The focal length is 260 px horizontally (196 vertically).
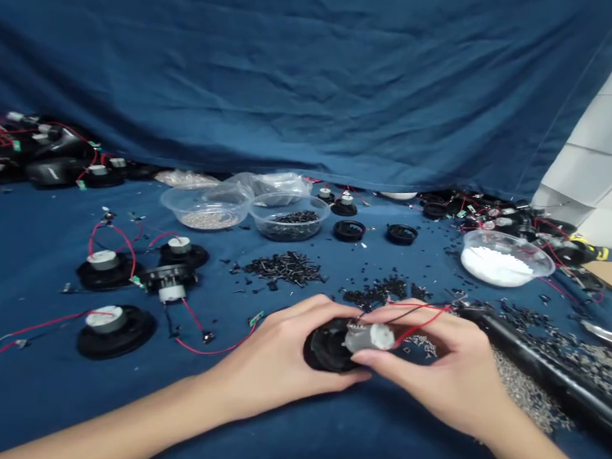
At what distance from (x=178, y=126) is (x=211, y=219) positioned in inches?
10.20

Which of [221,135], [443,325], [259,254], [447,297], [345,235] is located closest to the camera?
[443,325]

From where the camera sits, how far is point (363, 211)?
1.919 feet

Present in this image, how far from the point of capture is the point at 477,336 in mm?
167

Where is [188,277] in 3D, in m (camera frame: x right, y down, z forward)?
(-0.135, 0.074, 0.346)

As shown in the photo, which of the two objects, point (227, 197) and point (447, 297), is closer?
point (447, 297)

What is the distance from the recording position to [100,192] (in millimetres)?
563

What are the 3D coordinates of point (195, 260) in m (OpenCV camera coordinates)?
(-0.145, 0.055, 0.392)

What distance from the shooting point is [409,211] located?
0.60 metres

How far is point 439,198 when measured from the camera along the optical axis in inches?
24.45

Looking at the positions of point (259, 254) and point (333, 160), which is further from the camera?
point (333, 160)

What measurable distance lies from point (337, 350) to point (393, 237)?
30.1 cm

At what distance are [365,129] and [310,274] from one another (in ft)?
1.33

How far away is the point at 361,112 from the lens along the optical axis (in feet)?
1.64

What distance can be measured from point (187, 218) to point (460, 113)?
589 millimetres

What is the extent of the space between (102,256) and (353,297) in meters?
0.31

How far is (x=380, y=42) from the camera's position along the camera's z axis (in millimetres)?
411

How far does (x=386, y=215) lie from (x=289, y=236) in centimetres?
25.8

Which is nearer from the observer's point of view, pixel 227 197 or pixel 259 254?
pixel 259 254

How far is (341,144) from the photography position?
0.55 metres

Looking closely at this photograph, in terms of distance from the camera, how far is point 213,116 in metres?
0.53

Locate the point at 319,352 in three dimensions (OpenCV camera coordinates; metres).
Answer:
(0.013, 0.132, 0.223)

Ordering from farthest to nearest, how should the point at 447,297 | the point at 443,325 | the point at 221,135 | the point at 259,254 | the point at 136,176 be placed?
the point at 136,176 > the point at 221,135 > the point at 259,254 > the point at 447,297 > the point at 443,325
